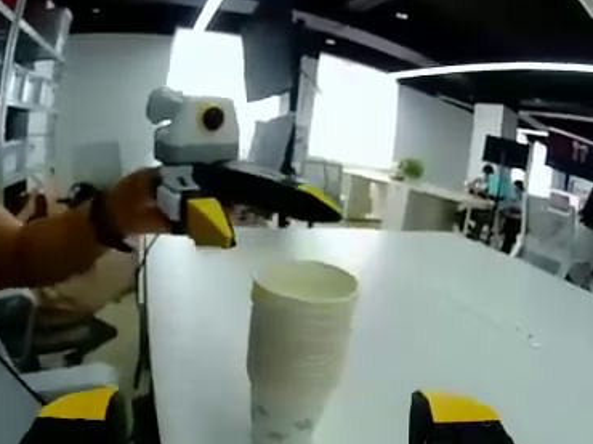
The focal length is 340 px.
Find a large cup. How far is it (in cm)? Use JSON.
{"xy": [305, 335], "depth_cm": 19.6}
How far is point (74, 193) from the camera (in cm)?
225.1
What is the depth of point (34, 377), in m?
0.416
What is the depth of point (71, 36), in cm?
386.0
